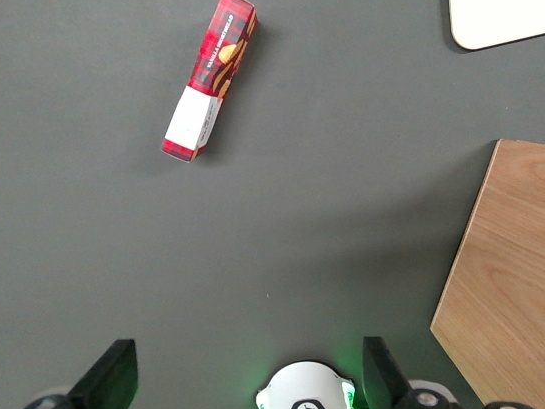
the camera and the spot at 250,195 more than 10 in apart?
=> Yes.
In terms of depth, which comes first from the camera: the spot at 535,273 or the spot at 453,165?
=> The spot at 535,273.
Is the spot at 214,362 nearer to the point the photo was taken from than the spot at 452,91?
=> No.
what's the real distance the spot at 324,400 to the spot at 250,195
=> 15 in.
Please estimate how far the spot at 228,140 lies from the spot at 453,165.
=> 14 in.
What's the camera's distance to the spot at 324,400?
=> 25 in.
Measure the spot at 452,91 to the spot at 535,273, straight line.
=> 11 in.
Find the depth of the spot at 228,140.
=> 24 in.
